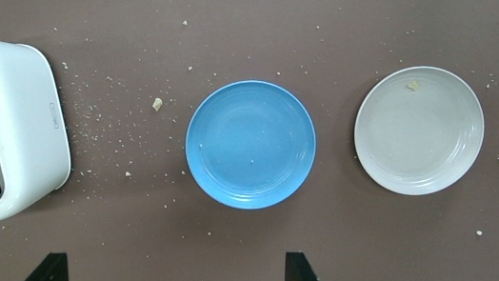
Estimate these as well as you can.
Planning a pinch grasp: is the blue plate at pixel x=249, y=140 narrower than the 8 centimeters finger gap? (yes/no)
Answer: no
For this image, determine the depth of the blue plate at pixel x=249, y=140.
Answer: around 57.6 centimeters
